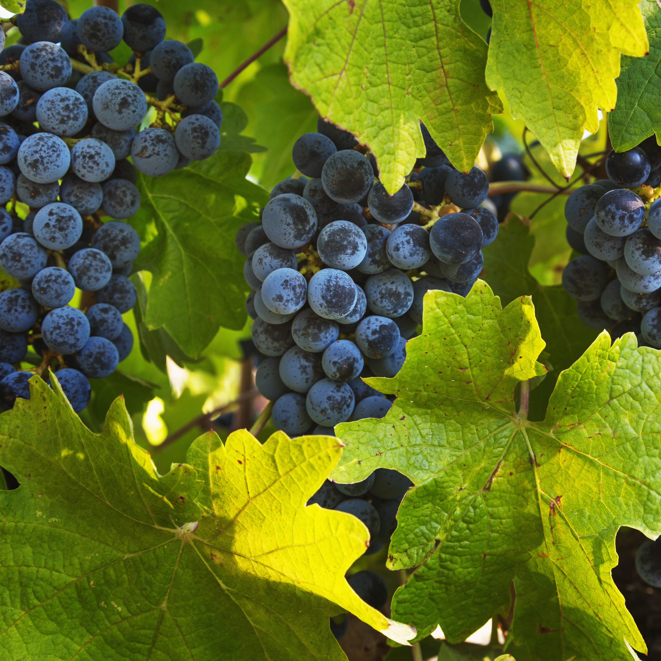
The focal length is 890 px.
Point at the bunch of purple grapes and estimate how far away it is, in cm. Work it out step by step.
Location: (352, 293)
Endpoints: (335, 632), (373, 161)
Span in pixels = sqrt((373 - 335)**2 + (632 - 161)**2) = 473 px
Real span ~ 13.8 cm
Depth = focal length * real span / span in pixels = 890 * 13.8 / 473 = 26.0 cm
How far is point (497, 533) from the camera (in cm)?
25.2
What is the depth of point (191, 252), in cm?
31.2
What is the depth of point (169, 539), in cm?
24.8
